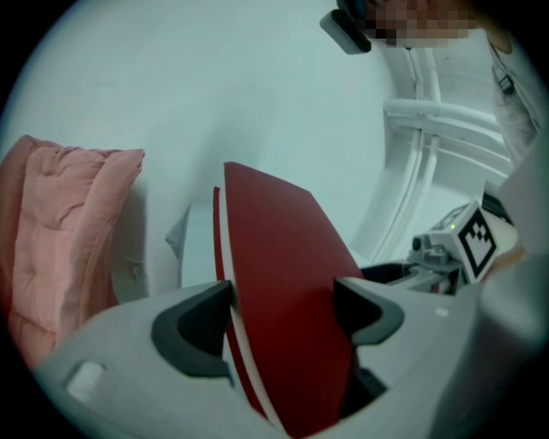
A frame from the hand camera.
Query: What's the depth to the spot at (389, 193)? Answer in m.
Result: About 1.182 metres.
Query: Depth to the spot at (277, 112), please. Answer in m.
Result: About 0.435 metres.
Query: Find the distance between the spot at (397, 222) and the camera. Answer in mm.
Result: About 948 millimetres.
